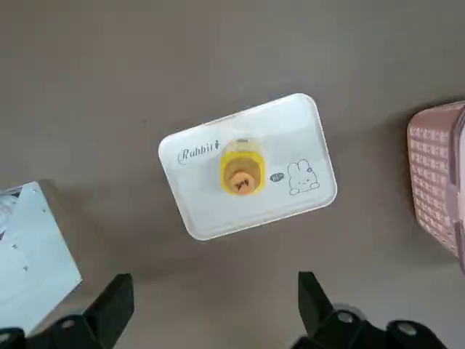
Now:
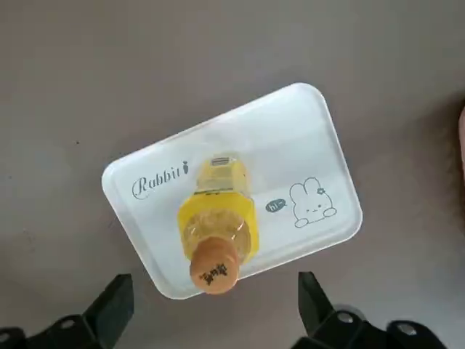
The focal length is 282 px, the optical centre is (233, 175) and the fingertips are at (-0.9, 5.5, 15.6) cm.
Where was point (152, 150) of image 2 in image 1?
[195, 130]
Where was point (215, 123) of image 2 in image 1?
[239, 116]
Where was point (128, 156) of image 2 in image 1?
[178, 133]
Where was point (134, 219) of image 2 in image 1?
[176, 177]
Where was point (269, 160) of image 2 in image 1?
[275, 144]
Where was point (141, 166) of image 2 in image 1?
[186, 141]
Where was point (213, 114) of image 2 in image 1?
[239, 109]
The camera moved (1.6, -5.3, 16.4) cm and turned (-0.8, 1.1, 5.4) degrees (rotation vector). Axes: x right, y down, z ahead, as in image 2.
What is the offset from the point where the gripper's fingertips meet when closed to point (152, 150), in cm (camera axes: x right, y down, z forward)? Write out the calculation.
Match in image 1: (195, 130)
Lens distortion: small
With the camera's turn undone = (195, 130) rotated by (0.8, -1.1, -5.4) degrees = (185, 130)
Shift in x = 185 − 152 = 33 px
Pixels from centre = 185 − 233 = -48 px
Depth = (focal length × move right − pixels from centre × move ahead) / shift = (282 × 1.6 − (-48) × 16.4) / 33 = (451.2 − (-787.2)) / 33 = 1238.4 / 33 = 37.5 cm
Right of the camera = (x − centre x) × depth / focal length = (152 − 233) × 37.5 / 282 = -10.8 cm
Down from the camera = (y − centre y) × depth / focal length = (150 − 175) × 37.5 / 282 = -3.3 cm
Offset = (right, down, depth) − fingertips = (-10.8, -3.3, 37.5) − (-0.9, 5.5, 15.6) = (-9.9, -8.8, 21.9) cm
Would closing now pinch that exact spot? no
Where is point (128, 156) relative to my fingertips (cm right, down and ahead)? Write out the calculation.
Match in image 1: (178, 133)
Lens distortion: small
With the camera's turn undone = (178, 133) rotated by (0.8, -1.1, -5.4) degrees = (168, 134)
Shift in x = 168 − 128 = 40 px
Pixels from centre = 168 − 233 = -65 px
Depth = (focal length × move right − pixels from centre × move ahead) / shift = (282 × 1.6 − (-65) × 16.4) / 40 = (451.2 − (-1066)) / 40 = 1517.2 / 40 = 37.9 cm
Right of the camera = (x − centre x) × depth / focal length = (128 − 233) × 37.9 / 282 = -14.1 cm
Down from the camera = (y − centre y) × depth / focal length = (156 − 175) × 37.9 / 282 = -2.6 cm
Offset = (right, down, depth) − fingertips = (-14.1, -2.6, 37.9) − (-0.9, 5.5, 15.6) = (-13.2, -8.1, 22.3) cm
Would closing now pinch that exact spot? no
